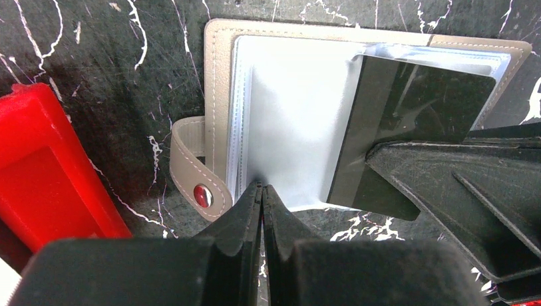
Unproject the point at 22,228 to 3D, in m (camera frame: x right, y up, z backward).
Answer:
(-0.075, -0.023, -0.085)

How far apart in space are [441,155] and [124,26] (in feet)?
0.450

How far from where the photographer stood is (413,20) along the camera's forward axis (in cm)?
12.9

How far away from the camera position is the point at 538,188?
0.112m

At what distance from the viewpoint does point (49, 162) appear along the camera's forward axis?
0.085m

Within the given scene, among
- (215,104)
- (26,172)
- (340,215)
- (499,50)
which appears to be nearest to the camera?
(26,172)

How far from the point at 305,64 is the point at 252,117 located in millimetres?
33

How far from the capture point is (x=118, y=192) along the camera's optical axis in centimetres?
14.0

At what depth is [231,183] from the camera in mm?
147

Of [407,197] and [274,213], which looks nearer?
[274,213]

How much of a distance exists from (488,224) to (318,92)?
0.319 ft

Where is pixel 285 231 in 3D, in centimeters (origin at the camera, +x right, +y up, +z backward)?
(0.4, -2.3, -8.5)

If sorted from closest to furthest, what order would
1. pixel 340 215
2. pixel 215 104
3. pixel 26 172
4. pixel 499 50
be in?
1. pixel 26 172
2. pixel 215 104
3. pixel 499 50
4. pixel 340 215

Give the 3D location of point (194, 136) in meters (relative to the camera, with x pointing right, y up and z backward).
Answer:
(-0.035, 0.007, -0.131)

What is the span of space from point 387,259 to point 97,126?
0.124m

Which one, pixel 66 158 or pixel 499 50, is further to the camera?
pixel 499 50

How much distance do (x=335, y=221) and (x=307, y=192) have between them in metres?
0.048

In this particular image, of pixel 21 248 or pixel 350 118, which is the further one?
pixel 350 118

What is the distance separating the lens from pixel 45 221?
89 millimetres

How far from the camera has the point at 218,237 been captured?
0.080 metres

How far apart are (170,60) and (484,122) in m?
0.184

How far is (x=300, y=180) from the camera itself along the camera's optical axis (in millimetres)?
155

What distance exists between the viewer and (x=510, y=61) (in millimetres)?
154
